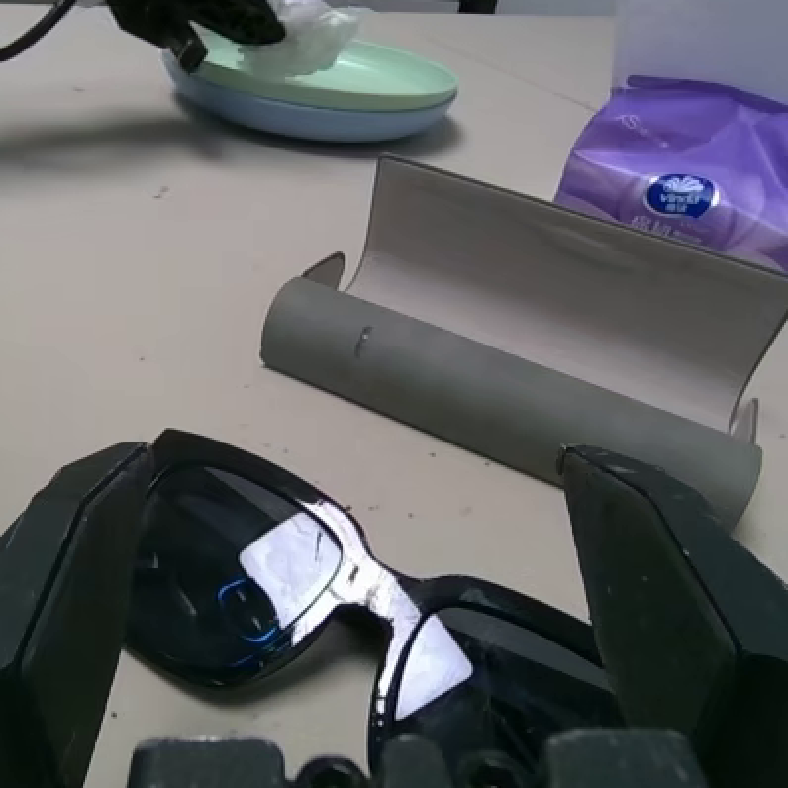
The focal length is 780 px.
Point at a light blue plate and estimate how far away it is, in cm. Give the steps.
Location: (317, 123)
Opposite edges: (176, 89), (429, 124)
Apparent size = √((429 − 176)² + (124 − 89)²) = 255 px
Physical size ≈ 15.0 cm
Distance from the camera = focal length × physical size ÷ apparent size = 780 × 15.0 ÷ 255 = 45.9 cm
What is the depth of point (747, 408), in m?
0.27
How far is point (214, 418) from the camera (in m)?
0.23
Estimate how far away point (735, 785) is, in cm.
7.9
